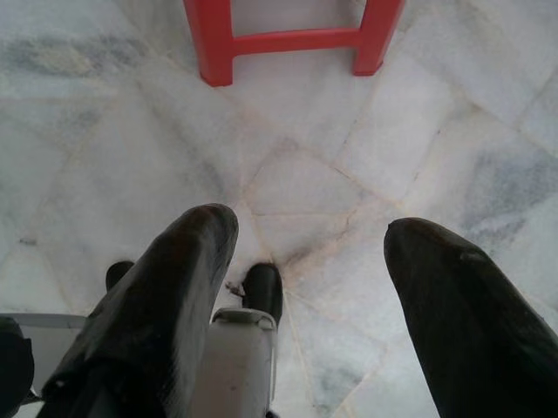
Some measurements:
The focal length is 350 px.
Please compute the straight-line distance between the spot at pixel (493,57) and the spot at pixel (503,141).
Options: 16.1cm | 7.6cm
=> 16.1cm
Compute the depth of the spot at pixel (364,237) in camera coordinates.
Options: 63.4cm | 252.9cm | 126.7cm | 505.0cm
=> 63.4cm
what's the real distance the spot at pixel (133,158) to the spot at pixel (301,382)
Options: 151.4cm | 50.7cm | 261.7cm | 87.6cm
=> 50.7cm
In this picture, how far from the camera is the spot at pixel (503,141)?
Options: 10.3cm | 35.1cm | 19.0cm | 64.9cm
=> 64.9cm
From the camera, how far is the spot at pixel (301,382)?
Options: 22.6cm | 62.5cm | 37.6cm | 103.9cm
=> 62.5cm
